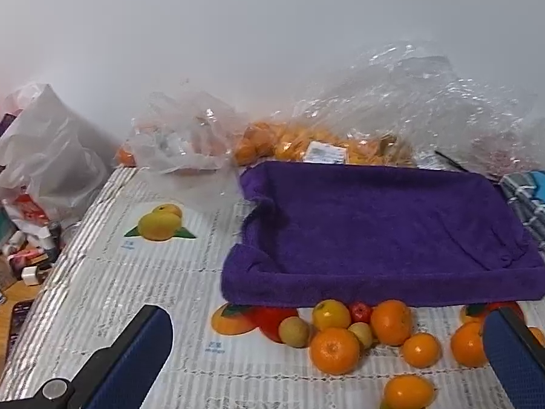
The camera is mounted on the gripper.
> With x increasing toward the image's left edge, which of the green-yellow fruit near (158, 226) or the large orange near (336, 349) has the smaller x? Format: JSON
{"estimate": "the large orange"}
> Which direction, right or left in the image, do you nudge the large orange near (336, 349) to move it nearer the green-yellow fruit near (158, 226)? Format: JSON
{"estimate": "left"}
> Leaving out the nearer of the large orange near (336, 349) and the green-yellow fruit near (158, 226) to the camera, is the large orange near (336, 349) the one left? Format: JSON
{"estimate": "no"}
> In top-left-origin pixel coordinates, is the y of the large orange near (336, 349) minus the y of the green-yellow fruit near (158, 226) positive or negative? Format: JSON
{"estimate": "positive"}
